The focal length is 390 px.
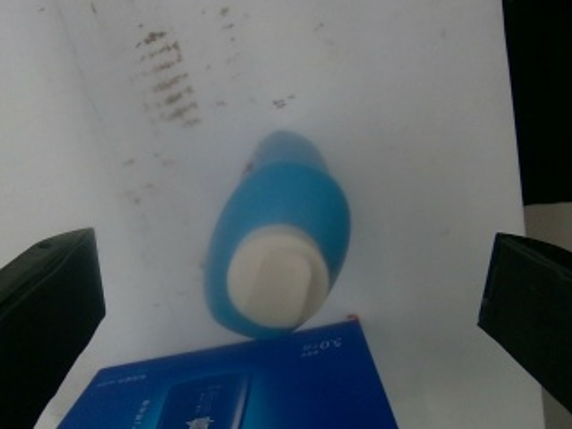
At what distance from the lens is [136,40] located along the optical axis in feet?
0.900

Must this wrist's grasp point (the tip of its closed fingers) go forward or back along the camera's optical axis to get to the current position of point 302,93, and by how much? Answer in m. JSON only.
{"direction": "forward", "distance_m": 0.174}

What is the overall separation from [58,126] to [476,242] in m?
0.343

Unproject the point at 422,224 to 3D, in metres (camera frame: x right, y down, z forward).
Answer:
(0.107, 0.008, 0.316)

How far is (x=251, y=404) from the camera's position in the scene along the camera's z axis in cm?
26.2

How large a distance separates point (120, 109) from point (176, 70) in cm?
5.3

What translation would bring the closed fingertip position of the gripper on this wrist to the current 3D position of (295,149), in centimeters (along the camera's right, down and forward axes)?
(0.8, -5.7, 18.4)

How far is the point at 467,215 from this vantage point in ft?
1.035

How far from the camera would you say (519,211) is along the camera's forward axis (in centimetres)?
31.7

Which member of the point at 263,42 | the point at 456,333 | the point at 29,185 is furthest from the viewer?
the point at 456,333

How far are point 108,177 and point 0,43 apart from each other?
4.94 inches

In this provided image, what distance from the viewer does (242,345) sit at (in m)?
0.336

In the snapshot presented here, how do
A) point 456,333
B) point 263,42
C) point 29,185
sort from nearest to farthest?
point 263,42, point 29,185, point 456,333

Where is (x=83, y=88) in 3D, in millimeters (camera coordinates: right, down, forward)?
(-155, -96, 282)

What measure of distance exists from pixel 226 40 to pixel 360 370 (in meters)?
0.253

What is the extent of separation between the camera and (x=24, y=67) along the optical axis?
10.90 inches

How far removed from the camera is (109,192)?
0.998 ft

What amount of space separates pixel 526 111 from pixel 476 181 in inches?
4.61

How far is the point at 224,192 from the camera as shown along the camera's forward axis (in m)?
0.305

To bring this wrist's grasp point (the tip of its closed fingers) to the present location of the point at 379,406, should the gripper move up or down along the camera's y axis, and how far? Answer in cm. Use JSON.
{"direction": "down", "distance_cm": 11.0}

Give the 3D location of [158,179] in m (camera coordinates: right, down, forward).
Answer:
(-0.102, -0.028, 0.302)

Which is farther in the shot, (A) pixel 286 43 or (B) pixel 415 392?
(B) pixel 415 392

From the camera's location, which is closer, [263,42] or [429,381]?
[263,42]

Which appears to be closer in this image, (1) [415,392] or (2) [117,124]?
(2) [117,124]

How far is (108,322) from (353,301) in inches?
8.56

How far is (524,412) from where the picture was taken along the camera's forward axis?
367 millimetres

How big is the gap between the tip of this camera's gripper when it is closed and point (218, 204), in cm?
20.2
